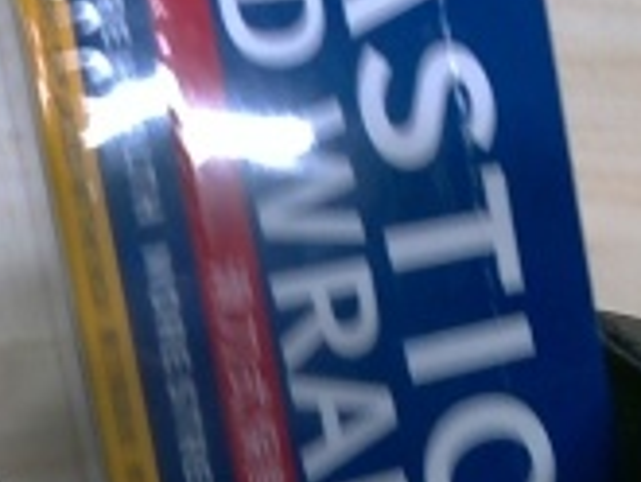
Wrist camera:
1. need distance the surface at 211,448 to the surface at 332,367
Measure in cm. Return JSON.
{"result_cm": 1.5}
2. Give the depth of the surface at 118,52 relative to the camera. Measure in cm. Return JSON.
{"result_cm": 9.5}
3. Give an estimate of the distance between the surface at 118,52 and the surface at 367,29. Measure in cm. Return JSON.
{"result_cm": 2.9}
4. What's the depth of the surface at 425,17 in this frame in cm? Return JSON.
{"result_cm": 10.4}
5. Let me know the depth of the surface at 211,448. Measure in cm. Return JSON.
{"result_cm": 8.3}
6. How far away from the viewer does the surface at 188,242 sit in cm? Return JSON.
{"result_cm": 9.4}
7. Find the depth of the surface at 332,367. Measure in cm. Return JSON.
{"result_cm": 8.8}
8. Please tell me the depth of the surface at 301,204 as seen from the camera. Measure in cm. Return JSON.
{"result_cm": 9.9}
